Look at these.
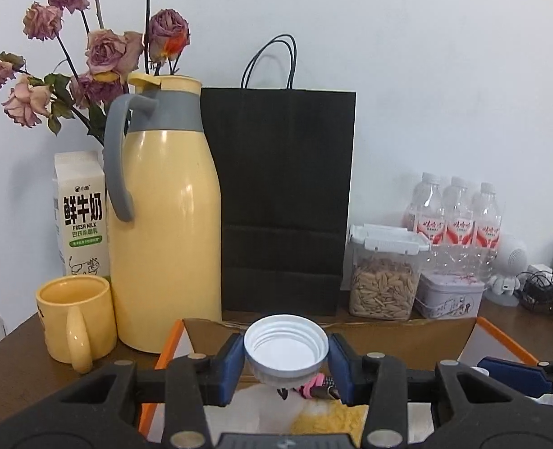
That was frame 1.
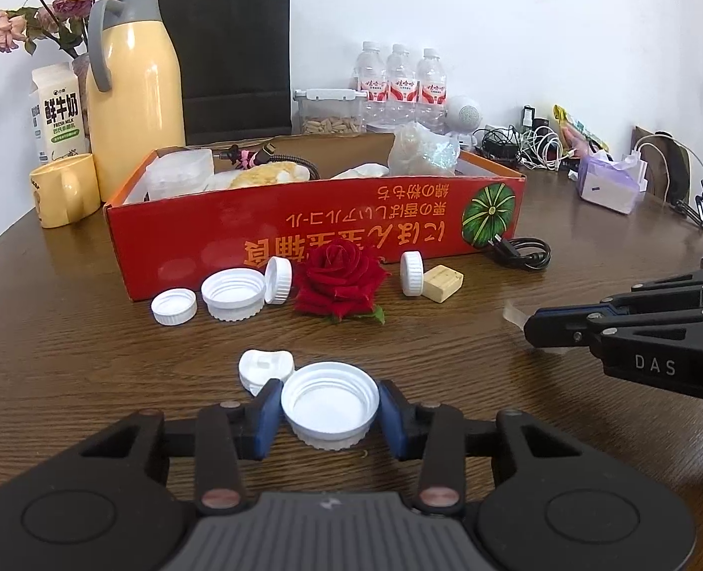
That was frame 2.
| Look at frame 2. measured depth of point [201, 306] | 23 cm |
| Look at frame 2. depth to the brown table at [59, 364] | 17 cm |
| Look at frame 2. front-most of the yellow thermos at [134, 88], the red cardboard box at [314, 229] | the red cardboard box |
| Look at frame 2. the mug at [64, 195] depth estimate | 33 cm |
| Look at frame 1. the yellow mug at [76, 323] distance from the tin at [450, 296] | 50 cm |
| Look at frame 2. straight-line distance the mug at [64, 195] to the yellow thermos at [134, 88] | 16 cm |
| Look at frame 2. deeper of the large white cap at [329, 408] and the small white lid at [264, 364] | the small white lid |
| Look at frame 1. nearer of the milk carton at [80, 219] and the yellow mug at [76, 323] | the yellow mug |
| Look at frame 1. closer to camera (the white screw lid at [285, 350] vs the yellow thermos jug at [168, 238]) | the white screw lid |
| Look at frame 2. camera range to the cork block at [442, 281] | 25 cm |
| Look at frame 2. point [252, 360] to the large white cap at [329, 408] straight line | 5 cm |
